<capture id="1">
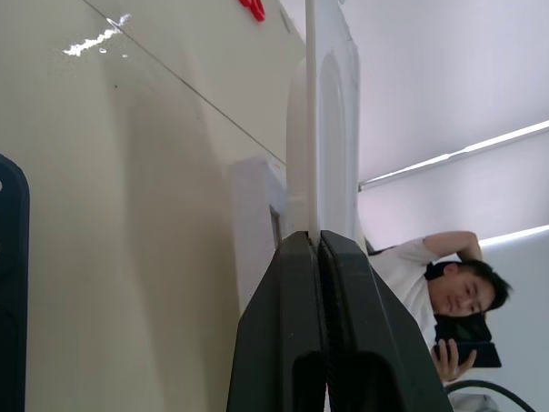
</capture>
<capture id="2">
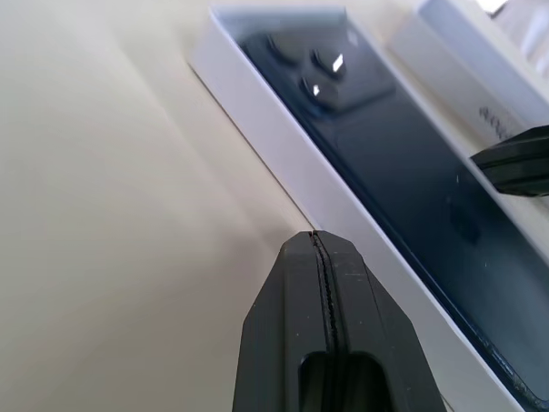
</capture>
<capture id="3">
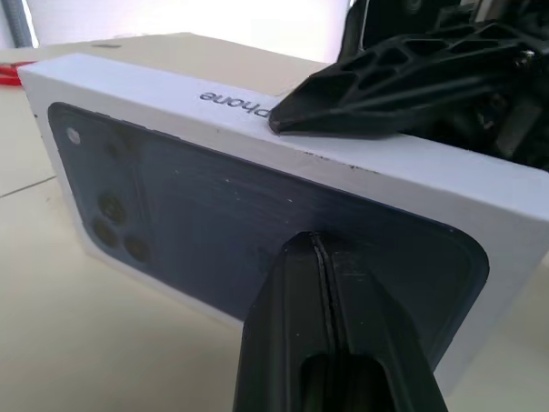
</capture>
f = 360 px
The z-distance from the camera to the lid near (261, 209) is 10.8 centimeters.
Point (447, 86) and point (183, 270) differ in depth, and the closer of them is point (447, 86).
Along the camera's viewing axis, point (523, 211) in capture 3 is 7.8 centimeters out.
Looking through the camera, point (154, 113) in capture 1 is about 22.2 centimeters away.
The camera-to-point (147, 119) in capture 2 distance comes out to 11.3 centimeters.
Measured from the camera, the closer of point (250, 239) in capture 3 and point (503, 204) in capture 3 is point (503, 204) in capture 3.
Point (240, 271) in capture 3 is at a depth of 12.7 centimeters.
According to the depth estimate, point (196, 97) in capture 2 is 12.7 centimeters from the camera.
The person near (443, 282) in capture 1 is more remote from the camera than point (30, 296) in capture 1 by 92.2 centimeters.
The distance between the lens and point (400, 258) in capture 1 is 105.3 centimeters.
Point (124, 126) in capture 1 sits 19.4 centimeters from the camera.
